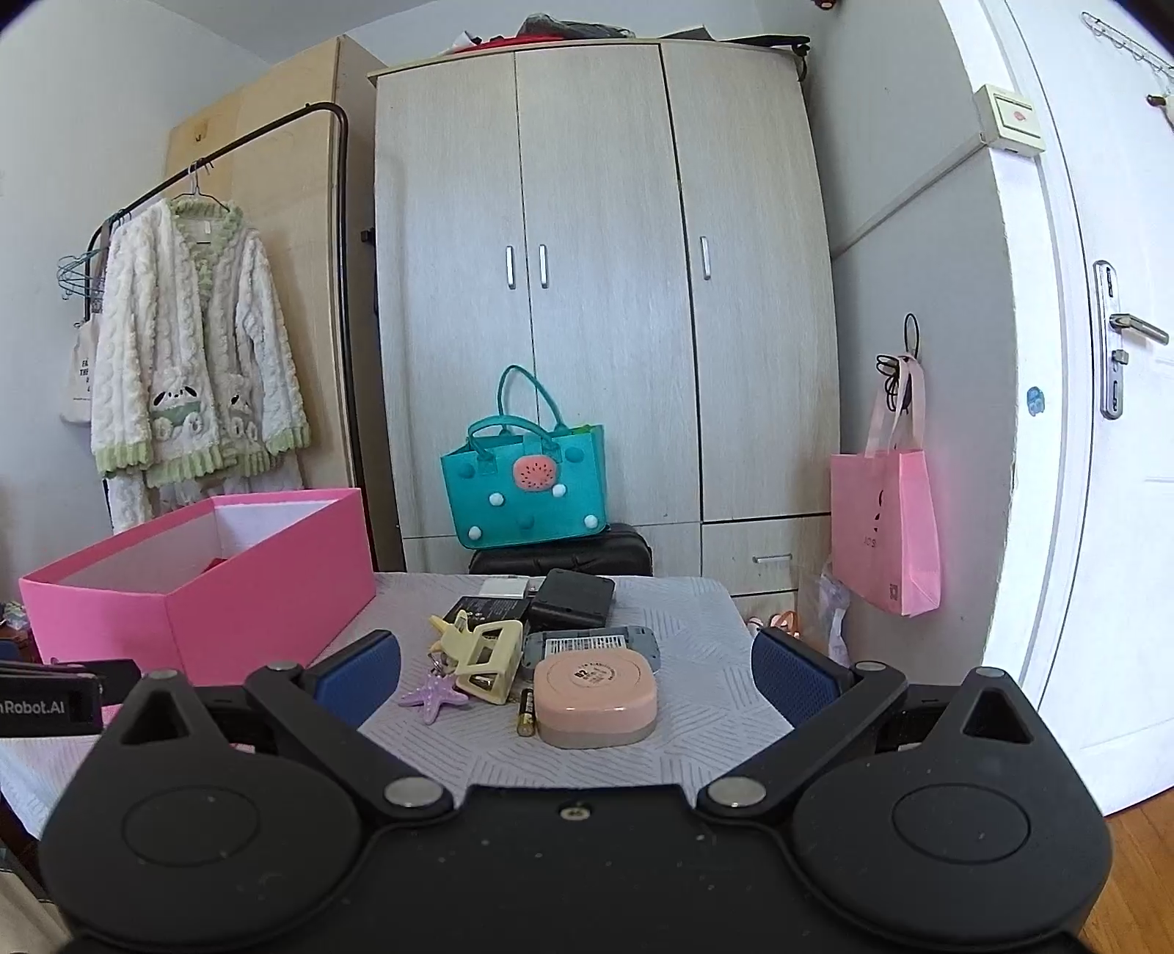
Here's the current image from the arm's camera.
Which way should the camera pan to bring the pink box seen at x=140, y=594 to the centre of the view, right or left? left
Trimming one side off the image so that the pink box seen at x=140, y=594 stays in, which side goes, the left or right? right
